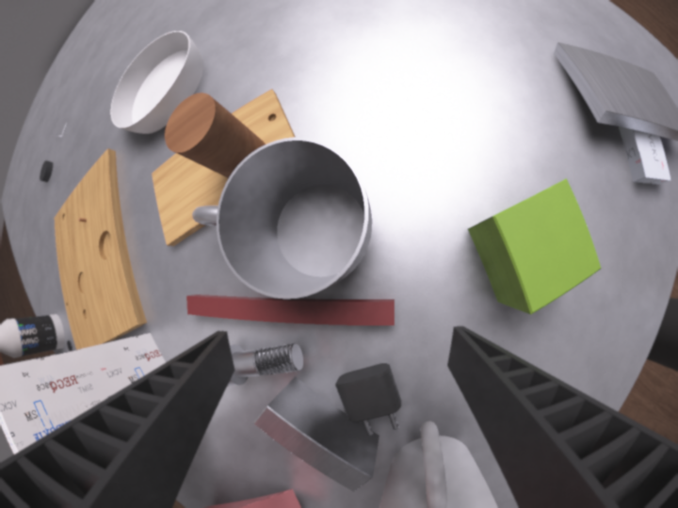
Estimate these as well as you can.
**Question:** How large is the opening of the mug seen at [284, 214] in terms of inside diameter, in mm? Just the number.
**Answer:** 76

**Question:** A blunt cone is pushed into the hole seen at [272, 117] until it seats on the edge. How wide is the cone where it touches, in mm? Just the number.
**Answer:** 7

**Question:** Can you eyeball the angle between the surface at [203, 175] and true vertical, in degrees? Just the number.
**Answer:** 90

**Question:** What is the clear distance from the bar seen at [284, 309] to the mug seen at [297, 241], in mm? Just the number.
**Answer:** 12

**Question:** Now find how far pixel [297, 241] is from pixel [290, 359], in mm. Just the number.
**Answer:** 80

